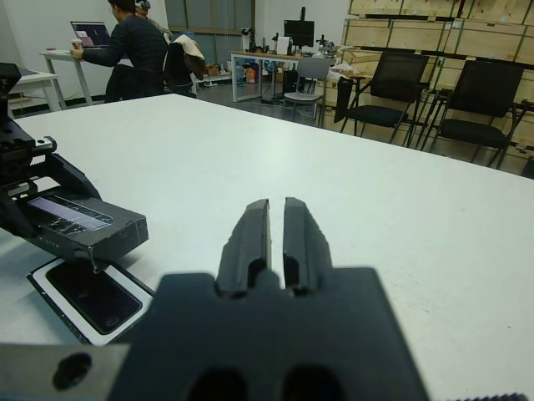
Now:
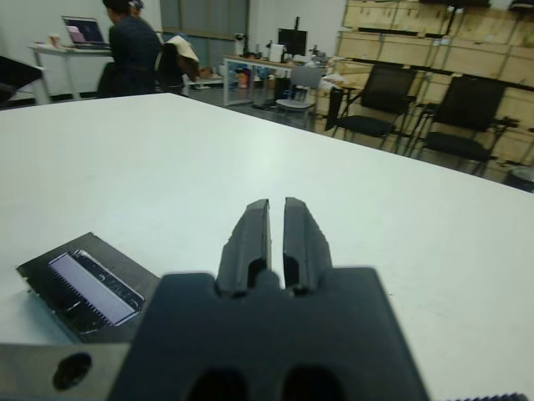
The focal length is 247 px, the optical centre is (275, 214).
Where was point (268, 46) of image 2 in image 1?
[274, 39]
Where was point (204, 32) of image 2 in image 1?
[210, 28]
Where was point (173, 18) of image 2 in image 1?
[179, 17]
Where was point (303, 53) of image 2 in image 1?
[311, 44]
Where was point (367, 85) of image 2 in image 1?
[376, 74]
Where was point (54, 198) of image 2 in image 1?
hidden
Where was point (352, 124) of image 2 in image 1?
[362, 115]
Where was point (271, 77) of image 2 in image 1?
[279, 70]
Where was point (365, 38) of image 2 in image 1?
[374, 25]
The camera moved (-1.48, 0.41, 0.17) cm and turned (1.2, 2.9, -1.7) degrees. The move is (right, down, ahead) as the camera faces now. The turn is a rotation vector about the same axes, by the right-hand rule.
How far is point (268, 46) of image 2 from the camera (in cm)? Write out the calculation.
Same point in image 1: (274, 39)
Lens distortion: small
With the camera's turn undone = (274, 39) rotated by (-1.2, -2.9, 1.7) degrees = (267, 46)
Parallax in x = 267 - 268 = -1 px, too small to triangulate
Depth ≈ 310.9 cm
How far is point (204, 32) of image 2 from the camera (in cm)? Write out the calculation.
Same point in image 1: (210, 28)
Lens distortion: small
With the camera's turn undone = (210, 28) rotated by (-1.2, -2.9, 1.7) degrees = (203, 31)
Parallax in x = 203 - 204 = -1 px, too small to triangulate
Depth ≈ 370.6 cm
